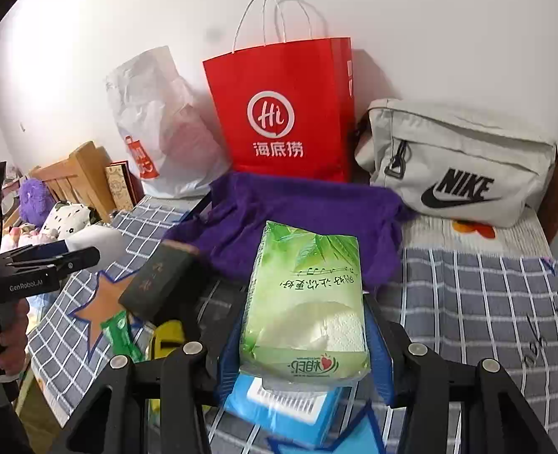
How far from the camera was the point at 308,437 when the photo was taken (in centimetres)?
15.4

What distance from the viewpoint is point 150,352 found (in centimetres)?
23.1

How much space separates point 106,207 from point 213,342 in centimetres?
109.3

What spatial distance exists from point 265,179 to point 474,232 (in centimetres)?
38.4

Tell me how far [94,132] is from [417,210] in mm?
1125

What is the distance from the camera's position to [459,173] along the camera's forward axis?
306mm

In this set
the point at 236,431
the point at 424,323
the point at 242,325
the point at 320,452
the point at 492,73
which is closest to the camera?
the point at 242,325

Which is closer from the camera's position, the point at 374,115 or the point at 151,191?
the point at 374,115

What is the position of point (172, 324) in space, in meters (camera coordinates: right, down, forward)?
(-0.124, 0.110, 0.263)

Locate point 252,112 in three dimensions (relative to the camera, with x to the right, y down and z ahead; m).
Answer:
(-0.049, -0.194, 0.407)

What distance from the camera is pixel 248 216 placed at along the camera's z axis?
1.445ft

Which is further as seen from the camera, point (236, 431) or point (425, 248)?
point (425, 248)

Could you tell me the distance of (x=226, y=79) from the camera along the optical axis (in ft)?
1.252

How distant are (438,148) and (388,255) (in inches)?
7.09

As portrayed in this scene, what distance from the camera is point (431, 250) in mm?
323

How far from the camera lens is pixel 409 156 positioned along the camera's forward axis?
0.346 m

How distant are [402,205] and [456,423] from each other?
0.307m

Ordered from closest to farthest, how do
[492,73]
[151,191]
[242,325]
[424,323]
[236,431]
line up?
1. [242,325]
2. [236,431]
3. [424,323]
4. [492,73]
5. [151,191]

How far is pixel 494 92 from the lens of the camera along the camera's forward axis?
0.299 metres

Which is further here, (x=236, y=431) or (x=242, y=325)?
(x=236, y=431)

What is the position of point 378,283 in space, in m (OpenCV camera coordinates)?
(0.109, 0.062, 0.263)

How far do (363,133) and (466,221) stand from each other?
9.44 inches

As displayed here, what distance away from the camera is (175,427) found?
0.044 meters
